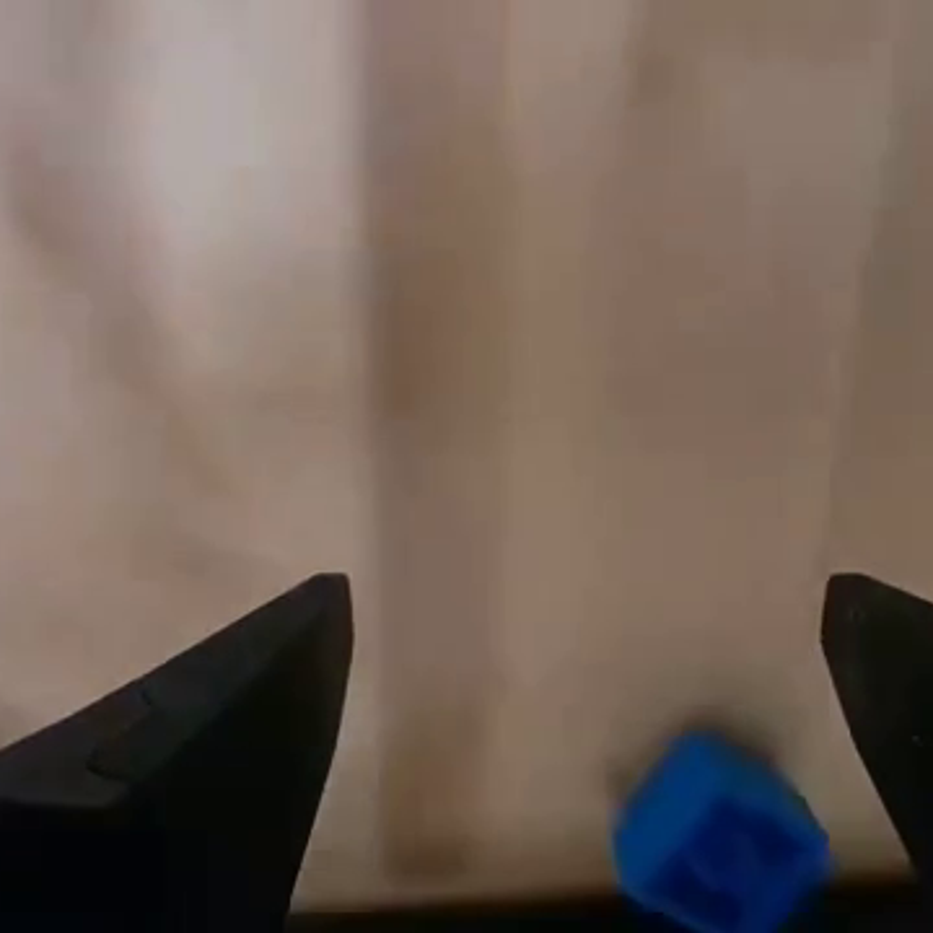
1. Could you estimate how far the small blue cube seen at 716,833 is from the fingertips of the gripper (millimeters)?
90
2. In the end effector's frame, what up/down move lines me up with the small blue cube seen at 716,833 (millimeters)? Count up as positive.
-73
